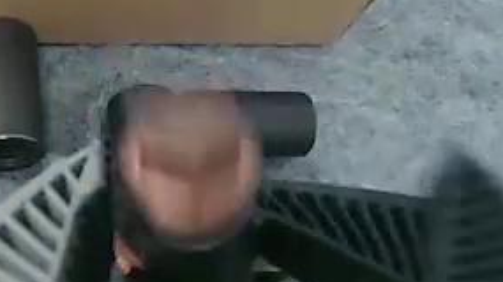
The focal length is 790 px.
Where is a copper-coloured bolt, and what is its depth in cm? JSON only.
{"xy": [189, 155], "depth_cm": 11.4}
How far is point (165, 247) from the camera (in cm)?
12.1
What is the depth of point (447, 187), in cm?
11.8
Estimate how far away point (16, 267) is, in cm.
9.8
